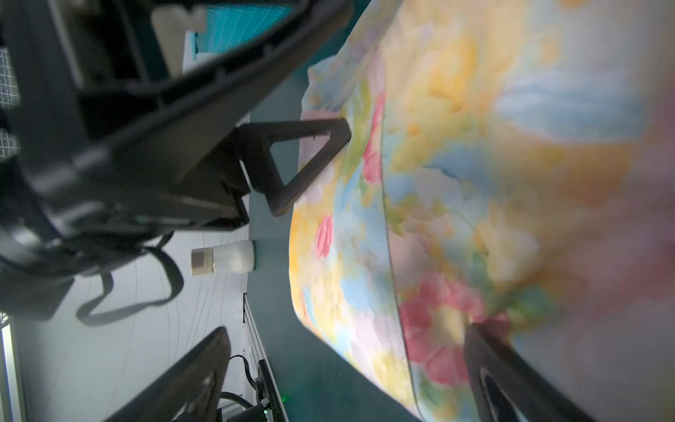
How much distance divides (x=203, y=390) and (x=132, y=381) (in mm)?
673

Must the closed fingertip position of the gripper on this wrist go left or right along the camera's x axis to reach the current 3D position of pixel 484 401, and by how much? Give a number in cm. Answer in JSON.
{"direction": "right", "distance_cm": 4.7}

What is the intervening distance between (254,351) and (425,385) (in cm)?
51.8

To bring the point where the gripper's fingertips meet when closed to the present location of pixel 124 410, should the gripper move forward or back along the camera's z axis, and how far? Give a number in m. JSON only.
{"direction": "back", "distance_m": 0.035}

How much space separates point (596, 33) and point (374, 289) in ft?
0.377

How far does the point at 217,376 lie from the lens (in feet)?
0.287

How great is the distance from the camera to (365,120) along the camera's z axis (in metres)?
0.144

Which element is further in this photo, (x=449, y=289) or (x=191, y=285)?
(x=191, y=285)

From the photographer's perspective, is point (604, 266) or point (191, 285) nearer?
point (604, 266)

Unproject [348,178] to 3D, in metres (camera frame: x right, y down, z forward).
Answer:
(0.002, -0.016, 0.150)

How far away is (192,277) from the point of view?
0.564m

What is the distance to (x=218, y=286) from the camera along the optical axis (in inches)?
23.39

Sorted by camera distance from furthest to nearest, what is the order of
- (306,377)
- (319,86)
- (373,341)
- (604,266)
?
(306,377)
(319,86)
(373,341)
(604,266)

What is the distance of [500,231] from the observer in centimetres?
8.3

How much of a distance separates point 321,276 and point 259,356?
41.4 cm

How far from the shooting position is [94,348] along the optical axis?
0.483m

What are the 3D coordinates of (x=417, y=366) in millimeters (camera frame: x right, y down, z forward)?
(32, 66, 104)

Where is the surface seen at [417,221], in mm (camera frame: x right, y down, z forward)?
(33, 7, 106)

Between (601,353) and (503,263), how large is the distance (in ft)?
0.104

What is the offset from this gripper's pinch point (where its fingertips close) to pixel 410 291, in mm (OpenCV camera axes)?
(31, -14, 14)

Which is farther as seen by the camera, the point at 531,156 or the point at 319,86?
the point at 319,86

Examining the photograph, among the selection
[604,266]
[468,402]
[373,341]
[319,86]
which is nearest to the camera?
[604,266]

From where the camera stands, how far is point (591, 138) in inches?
2.60

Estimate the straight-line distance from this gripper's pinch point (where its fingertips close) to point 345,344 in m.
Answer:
0.055

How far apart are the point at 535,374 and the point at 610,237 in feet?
0.134

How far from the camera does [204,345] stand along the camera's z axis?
3.21 inches

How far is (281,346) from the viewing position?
1.129 feet
